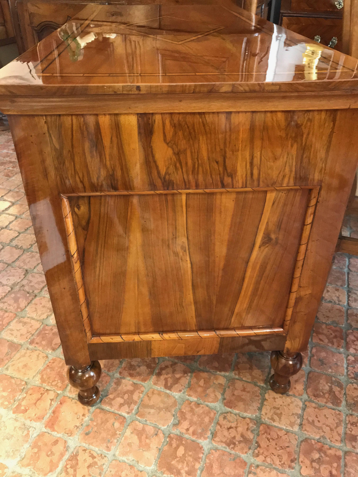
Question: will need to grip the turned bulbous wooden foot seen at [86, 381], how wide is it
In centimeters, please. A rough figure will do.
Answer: That'd be about 8cm.

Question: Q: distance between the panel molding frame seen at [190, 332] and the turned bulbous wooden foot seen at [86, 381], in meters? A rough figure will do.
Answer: Estimated: 0.31m.

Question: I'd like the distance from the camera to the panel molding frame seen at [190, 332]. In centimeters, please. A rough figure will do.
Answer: 141cm.

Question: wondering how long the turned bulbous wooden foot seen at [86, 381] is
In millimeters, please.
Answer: Around 106mm, longest side.

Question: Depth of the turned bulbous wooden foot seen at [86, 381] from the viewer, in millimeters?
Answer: I'd estimate 1482mm.

